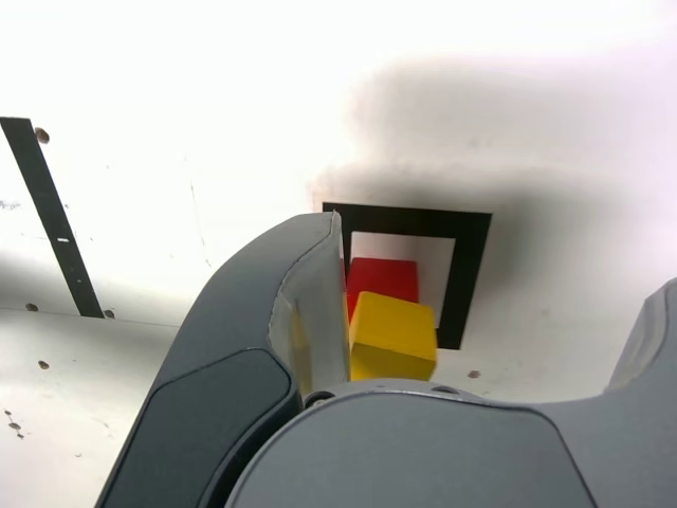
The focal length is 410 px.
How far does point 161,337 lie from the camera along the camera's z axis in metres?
0.316

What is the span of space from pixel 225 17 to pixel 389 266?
0.515ft

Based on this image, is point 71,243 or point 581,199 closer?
point 581,199

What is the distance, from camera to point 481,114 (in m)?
0.205

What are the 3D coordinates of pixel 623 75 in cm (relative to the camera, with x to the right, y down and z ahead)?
(13.3, -8.3, 18.9)

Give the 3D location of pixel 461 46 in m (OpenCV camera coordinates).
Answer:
(0.059, -0.097, 0.191)

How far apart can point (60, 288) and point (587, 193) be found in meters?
0.352

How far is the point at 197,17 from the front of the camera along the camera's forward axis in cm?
19.8

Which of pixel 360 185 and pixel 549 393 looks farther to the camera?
pixel 549 393

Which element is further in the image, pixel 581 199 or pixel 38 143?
pixel 38 143

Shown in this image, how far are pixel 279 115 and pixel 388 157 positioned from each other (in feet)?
0.203

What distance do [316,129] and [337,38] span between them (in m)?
0.045

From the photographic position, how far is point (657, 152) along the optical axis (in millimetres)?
204

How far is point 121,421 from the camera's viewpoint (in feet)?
1.254

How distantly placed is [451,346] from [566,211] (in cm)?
11.6

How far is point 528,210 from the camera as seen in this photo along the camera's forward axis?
228mm

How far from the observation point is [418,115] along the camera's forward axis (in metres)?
0.209

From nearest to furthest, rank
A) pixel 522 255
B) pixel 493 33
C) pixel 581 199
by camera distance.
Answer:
pixel 493 33 < pixel 581 199 < pixel 522 255

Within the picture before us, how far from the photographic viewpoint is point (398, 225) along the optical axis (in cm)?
24.3

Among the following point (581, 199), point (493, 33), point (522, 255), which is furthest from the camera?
point (522, 255)

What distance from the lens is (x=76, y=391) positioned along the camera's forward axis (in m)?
0.366

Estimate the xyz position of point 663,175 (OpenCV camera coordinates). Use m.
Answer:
(0.168, -0.041, 0.209)

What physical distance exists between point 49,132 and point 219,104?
10.8 centimetres
